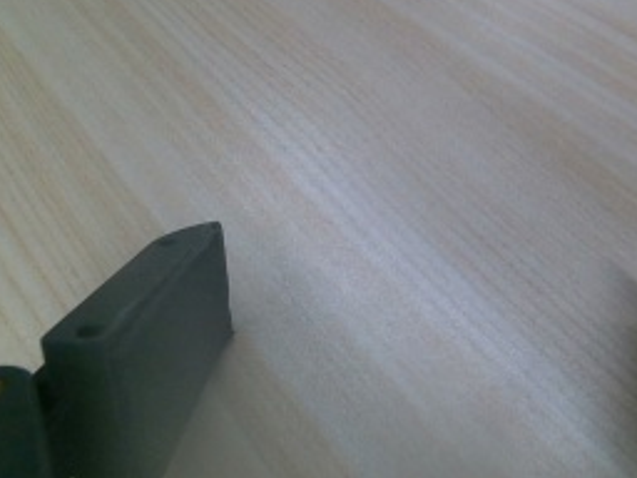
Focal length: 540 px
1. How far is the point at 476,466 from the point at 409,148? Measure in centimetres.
~6.7 cm
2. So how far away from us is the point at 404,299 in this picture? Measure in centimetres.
~10.6 cm
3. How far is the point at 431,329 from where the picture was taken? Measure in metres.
~0.102 m
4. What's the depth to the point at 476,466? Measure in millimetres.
~91 mm
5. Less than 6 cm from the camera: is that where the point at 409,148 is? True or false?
False
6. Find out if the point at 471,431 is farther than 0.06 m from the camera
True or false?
True
